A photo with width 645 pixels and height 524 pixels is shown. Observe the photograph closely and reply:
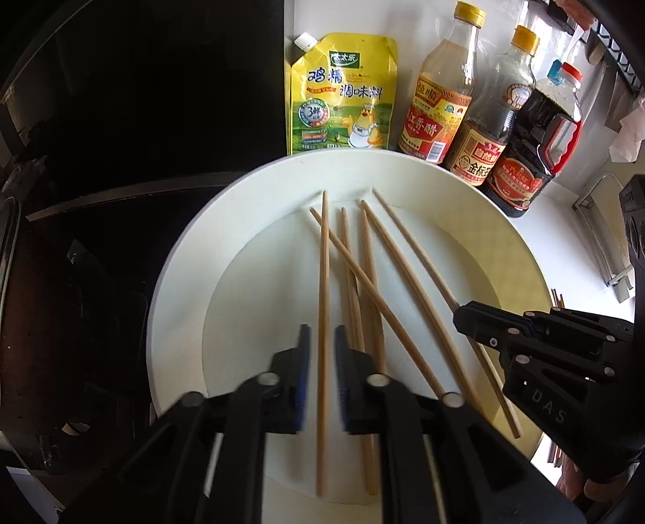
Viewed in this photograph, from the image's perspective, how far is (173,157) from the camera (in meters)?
0.233

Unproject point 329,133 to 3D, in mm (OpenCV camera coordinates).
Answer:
(9, -164, 265)

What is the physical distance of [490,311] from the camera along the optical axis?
0.123 meters

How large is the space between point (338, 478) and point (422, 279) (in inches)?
6.71

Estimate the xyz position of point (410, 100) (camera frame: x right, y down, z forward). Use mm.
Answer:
(112, -215, 246)

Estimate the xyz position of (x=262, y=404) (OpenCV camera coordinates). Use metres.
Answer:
(-0.019, 0.042, 0.068)

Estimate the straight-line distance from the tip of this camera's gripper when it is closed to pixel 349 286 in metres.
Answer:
0.065

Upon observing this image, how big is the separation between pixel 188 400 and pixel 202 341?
10.9 cm

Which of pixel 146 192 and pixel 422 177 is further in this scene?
pixel 146 192

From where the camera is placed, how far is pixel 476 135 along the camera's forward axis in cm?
21.9

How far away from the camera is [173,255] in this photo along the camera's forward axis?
0.132 metres

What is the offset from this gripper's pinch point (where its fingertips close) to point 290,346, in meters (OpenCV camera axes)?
(-0.022, 0.019, 0.037)

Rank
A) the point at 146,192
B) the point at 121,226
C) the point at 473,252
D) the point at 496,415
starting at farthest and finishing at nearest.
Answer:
the point at 146,192 > the point at 121,226 > the point at 473,252 > the point at 496,415

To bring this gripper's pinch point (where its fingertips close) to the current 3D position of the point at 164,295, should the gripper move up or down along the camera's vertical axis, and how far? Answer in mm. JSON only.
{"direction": "up", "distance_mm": 20}

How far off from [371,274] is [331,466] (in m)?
0.148

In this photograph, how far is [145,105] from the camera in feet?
0.538

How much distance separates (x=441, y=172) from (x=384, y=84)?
0.140m

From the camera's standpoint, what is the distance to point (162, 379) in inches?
4.09

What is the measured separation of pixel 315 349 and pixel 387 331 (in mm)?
55

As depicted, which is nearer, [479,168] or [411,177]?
[411,177]

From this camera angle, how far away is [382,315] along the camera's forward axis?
182 mm

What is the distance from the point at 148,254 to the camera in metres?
0.219

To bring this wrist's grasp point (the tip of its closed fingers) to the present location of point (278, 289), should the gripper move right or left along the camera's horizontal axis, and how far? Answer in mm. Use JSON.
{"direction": "left", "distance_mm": 33}

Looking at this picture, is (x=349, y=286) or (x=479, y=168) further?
(x=479, y=168)

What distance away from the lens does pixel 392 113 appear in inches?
10.15

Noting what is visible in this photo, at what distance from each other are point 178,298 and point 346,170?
167 mm

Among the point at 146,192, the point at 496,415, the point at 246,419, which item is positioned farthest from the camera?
the point at 146,192
